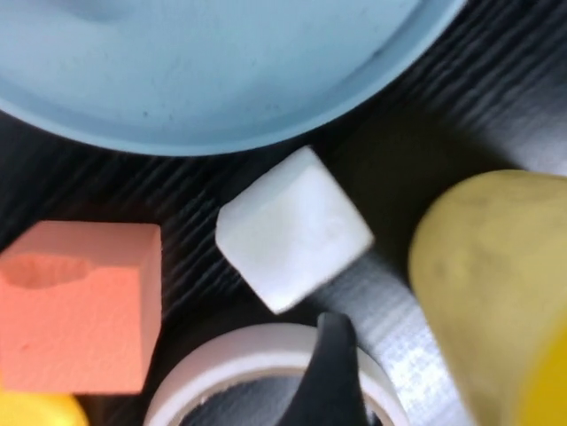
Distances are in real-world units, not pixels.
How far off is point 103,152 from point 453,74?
123 millimetres

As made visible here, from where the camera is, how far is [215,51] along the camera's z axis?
0.601 ft

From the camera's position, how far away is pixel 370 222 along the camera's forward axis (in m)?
0.20

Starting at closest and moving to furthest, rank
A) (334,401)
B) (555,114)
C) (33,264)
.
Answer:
(334,401) → (33,264) → (555,114)

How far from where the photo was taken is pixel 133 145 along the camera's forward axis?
167mm

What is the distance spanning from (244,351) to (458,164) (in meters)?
0.10

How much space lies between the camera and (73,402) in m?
0.18

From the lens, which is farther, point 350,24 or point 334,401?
point 350,24

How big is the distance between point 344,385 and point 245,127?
0.11 m

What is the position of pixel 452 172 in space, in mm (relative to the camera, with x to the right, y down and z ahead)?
(60, -17, 196)

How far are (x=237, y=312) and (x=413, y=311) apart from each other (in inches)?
2.62

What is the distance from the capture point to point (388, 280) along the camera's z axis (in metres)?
0.20

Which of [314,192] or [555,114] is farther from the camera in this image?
[555,114]

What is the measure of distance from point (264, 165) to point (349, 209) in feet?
0.14

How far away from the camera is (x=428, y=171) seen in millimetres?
195

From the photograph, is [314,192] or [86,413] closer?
[314,192]

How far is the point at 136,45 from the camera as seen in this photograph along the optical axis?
0.588 ft

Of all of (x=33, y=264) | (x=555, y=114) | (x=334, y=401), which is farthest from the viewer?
(x=555, y=114)

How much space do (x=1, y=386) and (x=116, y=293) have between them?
51 millimetres

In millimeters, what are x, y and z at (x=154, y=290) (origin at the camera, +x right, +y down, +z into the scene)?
(-43, 24, 179)

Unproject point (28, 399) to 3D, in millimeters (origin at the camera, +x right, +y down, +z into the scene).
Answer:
(-80, 56, 169)

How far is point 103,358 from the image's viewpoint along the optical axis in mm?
157

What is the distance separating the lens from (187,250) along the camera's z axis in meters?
0.19
